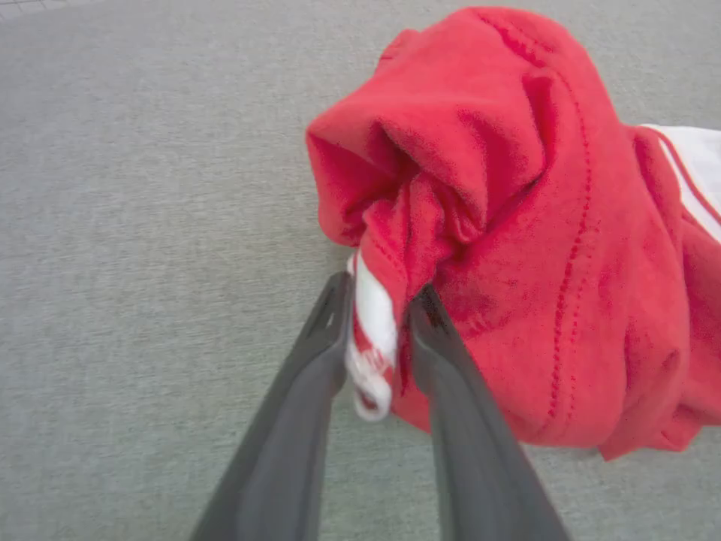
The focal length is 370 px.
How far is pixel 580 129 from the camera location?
0.311ft

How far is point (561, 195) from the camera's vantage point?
0.095 meters

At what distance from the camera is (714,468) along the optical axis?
0.474 feet

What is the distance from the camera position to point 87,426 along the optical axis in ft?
0.478

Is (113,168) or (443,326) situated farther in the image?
(113,168)

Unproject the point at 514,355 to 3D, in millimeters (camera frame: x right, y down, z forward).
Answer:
(43, 24, 102)

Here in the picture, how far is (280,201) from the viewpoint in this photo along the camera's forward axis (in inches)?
7.21

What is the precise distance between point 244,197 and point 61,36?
0.733 ft

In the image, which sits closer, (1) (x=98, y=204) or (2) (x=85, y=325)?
(2) (x=85, y=325)

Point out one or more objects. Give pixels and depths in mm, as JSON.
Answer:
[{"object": "garment", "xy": [524, 226], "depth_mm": 96}]

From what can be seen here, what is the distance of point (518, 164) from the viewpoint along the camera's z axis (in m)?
0.090

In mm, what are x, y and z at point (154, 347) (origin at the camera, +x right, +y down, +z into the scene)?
(-88, 33, 157)

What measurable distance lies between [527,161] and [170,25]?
28.7 centimetres

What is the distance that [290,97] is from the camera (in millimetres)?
215

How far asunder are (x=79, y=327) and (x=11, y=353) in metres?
0.031

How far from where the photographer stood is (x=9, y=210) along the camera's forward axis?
18.5cm

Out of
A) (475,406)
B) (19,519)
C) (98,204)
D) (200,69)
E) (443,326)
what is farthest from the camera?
(200,69)

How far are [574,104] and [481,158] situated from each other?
0.109 feet
